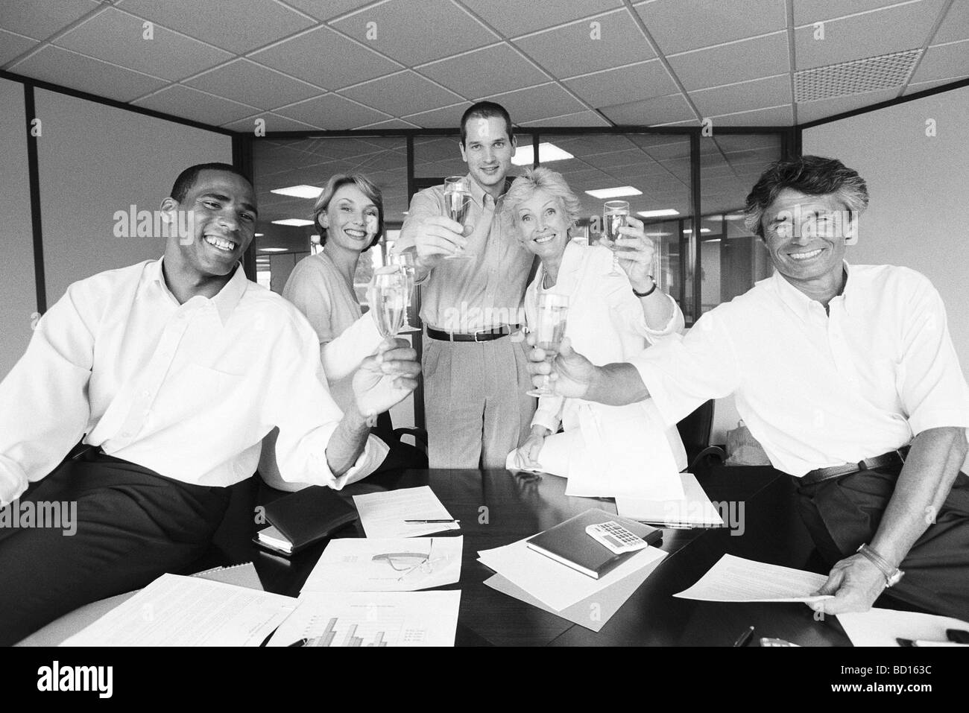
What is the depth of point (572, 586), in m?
1.171
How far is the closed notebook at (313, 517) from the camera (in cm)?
140.1
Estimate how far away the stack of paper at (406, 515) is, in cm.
155.7
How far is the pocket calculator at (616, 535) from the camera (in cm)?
132.3
